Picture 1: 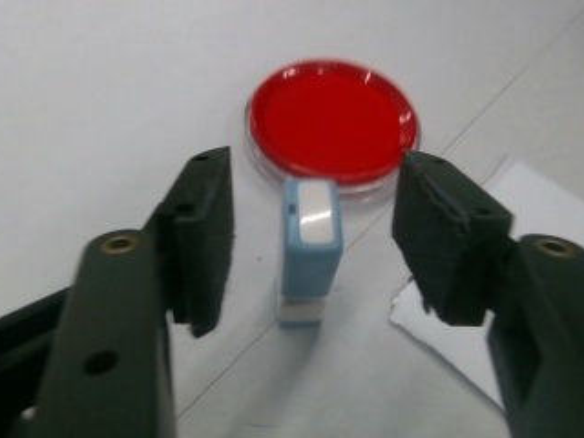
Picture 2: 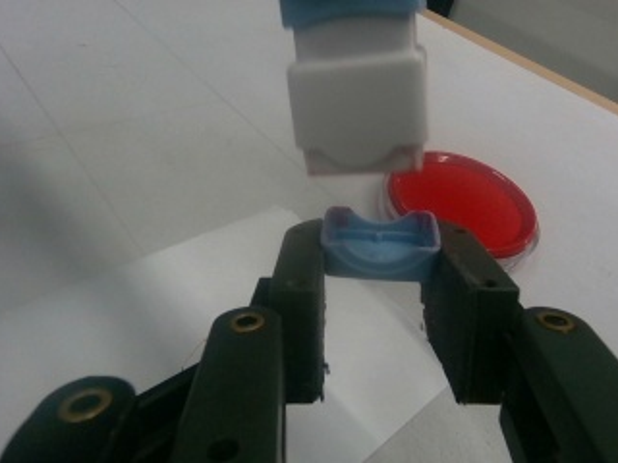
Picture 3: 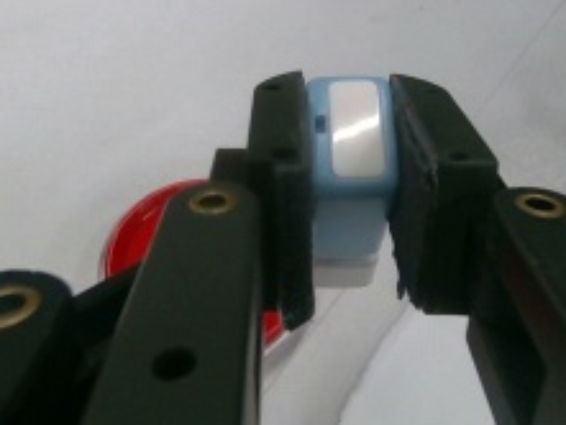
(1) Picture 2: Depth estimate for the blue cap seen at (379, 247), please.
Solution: 3.2 in
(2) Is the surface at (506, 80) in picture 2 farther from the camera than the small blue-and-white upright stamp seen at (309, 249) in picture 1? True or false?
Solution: true
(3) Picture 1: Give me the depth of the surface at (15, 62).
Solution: 8.0 in
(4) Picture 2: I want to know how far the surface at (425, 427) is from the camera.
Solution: 5.3 in
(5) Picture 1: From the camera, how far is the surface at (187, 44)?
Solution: 8.7 in
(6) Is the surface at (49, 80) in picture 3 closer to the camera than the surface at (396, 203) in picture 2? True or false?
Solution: false
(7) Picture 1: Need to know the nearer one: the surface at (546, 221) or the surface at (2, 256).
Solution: the surface at (2, 256)
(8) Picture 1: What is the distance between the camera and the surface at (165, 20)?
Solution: 9.2 in
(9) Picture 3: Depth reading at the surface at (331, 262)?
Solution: 4.6 in
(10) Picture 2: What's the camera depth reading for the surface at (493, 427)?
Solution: 5.4 in
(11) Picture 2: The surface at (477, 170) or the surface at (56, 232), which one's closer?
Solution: the surface at (56, 232)
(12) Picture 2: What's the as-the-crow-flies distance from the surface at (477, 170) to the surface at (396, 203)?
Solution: 2.3 in
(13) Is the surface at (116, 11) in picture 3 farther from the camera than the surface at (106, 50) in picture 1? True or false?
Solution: true
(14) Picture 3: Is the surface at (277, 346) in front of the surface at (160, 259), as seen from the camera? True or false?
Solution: false
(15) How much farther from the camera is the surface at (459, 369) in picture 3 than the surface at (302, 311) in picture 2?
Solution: 5.7 in
